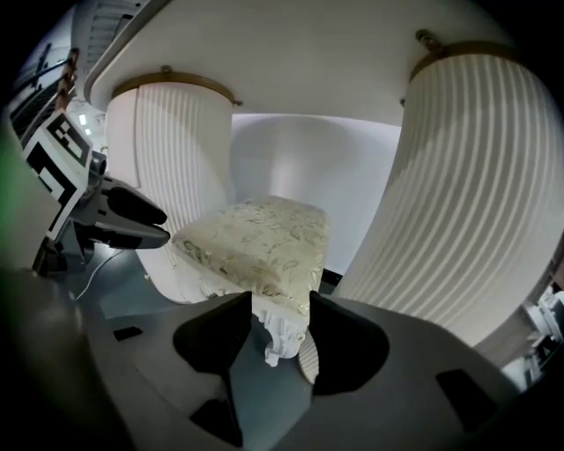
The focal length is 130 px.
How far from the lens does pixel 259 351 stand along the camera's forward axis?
14.80 inches

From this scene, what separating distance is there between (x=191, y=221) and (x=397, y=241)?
429 mm

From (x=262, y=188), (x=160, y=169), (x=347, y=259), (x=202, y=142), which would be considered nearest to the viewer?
(x=160, y=169)

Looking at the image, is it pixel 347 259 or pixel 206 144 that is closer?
pixel 206 144

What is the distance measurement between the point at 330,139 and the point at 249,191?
448 millimetres

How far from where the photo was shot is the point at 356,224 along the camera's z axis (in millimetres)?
499

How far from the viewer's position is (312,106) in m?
0.299

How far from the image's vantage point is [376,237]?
0.543ft

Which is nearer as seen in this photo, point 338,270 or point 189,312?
point 189,312

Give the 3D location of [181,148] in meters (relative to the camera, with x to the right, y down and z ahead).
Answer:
(-0.217, -0.175, 0.234)

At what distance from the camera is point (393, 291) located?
12.2 cm

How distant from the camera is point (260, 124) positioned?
501mm

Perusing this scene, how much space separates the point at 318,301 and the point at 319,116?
0.561 metres

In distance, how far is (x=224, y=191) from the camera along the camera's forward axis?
0.413 m

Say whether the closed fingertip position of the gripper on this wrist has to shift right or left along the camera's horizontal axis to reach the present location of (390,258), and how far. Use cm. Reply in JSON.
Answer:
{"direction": "right", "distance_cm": 14.2}

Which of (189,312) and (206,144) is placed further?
(206,144)

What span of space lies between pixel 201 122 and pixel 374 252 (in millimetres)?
427

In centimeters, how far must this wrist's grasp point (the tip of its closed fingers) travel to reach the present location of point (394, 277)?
14.4

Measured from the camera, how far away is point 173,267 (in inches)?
13.69

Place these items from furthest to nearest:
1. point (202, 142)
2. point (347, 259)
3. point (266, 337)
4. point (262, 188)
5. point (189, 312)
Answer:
point (262, 188), point (347, 259), point (266, 337), point (202, 142), point (189, 312)

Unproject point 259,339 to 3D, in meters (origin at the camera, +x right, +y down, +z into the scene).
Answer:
(-0.071, 0.419, 0.407)

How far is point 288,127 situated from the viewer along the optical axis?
0.460m

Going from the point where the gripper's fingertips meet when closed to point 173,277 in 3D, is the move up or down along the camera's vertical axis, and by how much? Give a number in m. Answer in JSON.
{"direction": "down", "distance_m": 0.115}

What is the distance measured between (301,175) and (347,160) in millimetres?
189

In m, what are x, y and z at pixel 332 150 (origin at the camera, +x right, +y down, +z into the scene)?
(0.198, -0.282, 0.433)

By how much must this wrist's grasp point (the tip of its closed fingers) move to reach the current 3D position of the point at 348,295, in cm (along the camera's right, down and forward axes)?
(13.1, 6.9, 10.0)

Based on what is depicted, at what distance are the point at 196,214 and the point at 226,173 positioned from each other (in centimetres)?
16.9
